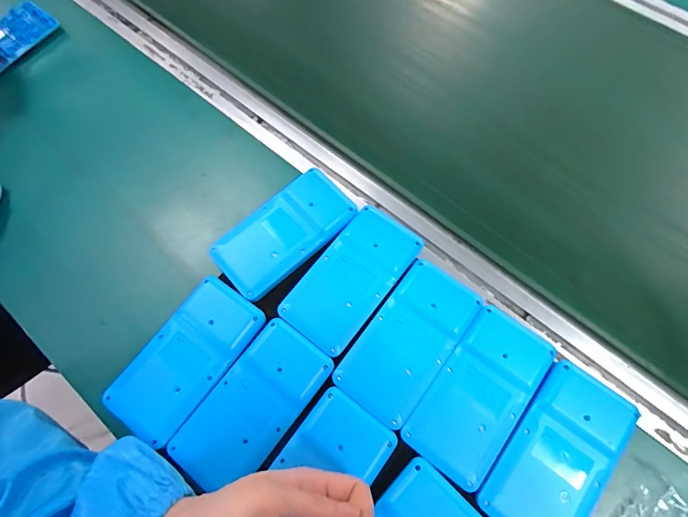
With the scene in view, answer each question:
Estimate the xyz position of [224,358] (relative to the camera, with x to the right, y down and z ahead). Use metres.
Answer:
(-0.102, 0.085, 0.350)

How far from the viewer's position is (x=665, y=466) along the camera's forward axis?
33.0 cm

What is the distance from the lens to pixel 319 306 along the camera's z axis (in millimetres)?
367

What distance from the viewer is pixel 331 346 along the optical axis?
355 millimetres

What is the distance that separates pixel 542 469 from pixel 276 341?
23.3 centimetres

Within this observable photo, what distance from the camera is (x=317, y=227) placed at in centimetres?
39.1

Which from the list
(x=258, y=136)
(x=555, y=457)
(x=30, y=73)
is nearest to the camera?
(x=555, y=457)

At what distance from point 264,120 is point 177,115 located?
0.376ft

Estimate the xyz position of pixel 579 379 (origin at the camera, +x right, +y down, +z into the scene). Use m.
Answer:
(0.191, 0.098, 0.332)

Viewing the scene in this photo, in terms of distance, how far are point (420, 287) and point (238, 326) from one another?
164 millimetres

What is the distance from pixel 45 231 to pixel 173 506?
360mm

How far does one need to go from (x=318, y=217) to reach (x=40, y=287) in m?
0.310

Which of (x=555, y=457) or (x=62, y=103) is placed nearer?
(x=555, y=457)

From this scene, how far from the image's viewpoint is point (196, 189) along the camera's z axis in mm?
493

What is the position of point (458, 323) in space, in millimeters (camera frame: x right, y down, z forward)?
(99, 56, 354)

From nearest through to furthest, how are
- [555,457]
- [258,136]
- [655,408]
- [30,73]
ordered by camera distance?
[555,457] < [655,408] < [258,136] < [30,73]

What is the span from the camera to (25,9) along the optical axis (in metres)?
0.542

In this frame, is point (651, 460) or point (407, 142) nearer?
point (651, 460)

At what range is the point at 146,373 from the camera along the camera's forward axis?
349 millimetres

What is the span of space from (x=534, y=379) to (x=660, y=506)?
133 mm

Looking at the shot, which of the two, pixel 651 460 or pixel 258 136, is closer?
pixel 651 460

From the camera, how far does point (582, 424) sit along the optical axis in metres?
0.321

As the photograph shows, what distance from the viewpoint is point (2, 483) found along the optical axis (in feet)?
0.854
